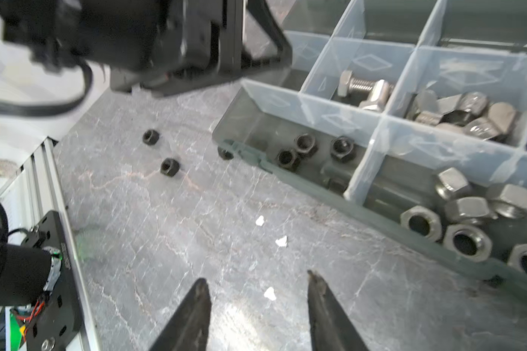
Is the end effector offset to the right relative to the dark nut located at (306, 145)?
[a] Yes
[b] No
b
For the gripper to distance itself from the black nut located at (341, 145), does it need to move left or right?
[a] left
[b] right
a
